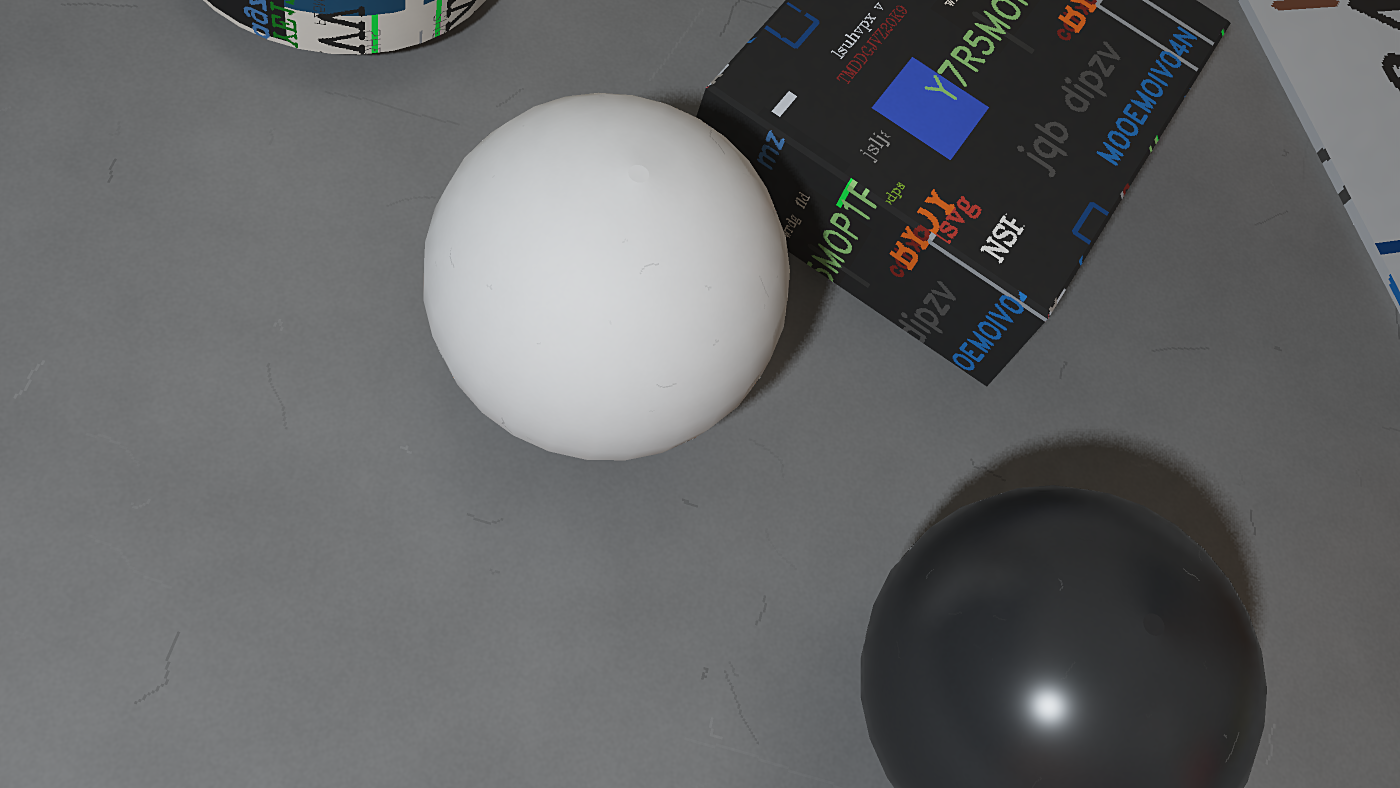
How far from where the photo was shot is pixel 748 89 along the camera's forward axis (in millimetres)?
235

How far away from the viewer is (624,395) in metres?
0.190

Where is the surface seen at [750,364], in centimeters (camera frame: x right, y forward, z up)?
(0.7, 20.0, 0.4)

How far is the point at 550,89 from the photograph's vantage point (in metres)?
0.261

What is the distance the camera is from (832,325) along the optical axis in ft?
0.823

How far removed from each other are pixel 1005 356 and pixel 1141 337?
40mm

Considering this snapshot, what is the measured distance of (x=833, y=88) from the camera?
0.239 m

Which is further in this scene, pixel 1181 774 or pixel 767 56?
pixel 767 56

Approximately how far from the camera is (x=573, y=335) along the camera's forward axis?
185mm

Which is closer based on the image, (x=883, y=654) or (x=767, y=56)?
(x=883, y=654)

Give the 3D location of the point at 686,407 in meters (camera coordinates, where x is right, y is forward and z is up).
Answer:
(-0.002, 0.196, -0.002)

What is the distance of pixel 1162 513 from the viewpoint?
0.814ft

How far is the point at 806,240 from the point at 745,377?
5.6 centimetres

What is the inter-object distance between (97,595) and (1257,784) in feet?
0.621

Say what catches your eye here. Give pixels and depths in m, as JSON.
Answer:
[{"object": "ball", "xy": [1061, 652], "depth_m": 0.172}]

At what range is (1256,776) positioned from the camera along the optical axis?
22.9 centimetres

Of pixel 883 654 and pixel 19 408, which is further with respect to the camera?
pixel 19 408

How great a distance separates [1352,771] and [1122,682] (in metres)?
0.091
